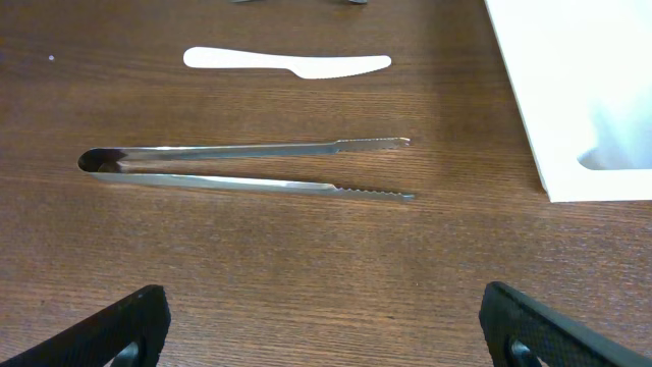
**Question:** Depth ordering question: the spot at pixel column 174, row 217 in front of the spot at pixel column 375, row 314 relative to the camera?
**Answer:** Nope

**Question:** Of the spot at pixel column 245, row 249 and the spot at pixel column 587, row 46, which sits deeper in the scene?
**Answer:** Of the spot at pixel column 245, row 249 and the spot at pixel column 587, row 46, the camera is farther from the spot at pixel column 587, row 46.

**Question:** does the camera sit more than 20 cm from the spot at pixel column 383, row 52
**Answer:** Yep

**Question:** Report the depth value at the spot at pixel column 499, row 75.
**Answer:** The spot at pixel column 499, row 75 appears at a camera distance of 24.4 cm.

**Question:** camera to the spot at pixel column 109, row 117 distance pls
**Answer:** The depth of the spot at pixel column 109, row 117 is 26.7 cm.

